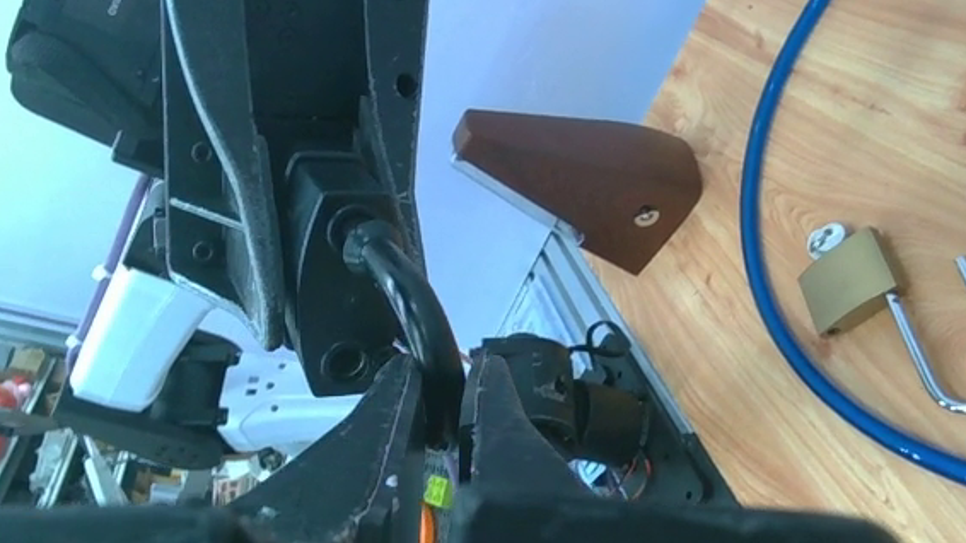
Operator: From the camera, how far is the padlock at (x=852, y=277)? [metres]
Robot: 0.429 m.
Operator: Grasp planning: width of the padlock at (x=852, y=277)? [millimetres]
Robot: 58 mm.
